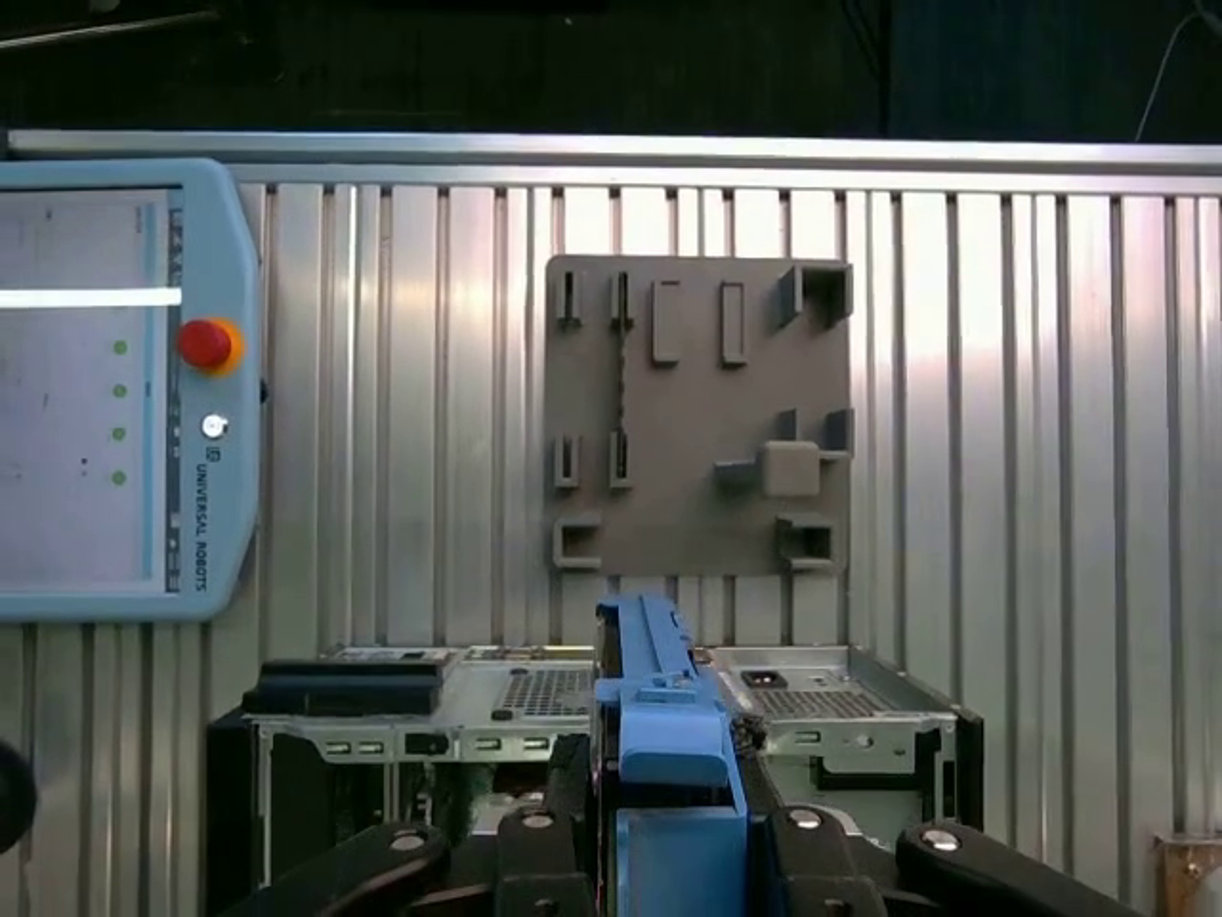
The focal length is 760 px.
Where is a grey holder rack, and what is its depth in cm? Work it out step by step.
Pixel: (697, 409)
Edges: (698, 258), (698, 574)
Apparent size = 574 - 258 = 316 px
True size ≈ 21.4 cm
Distance = focal length × true size / apparent size = 760 × 21.4 / 316 = 51.5 cm
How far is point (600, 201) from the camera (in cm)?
52.3
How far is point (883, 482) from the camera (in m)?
0.525
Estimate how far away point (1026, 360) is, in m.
0.529
